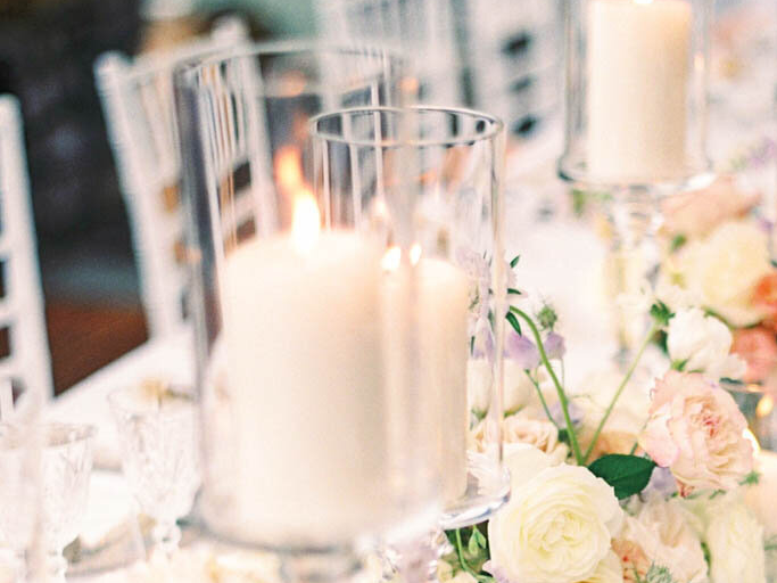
Query: Would the pink carnation located at 697,434 go between two walls 0.4 feet apart? (yes/no)
Result: Yes
Query: How far back from the lens is the pink carnation located at 697,434, in feet?
Result: 5.1
Query: How far back from the lens is the low flower arrangement located at 608,540, in feet?
Result: 4.9
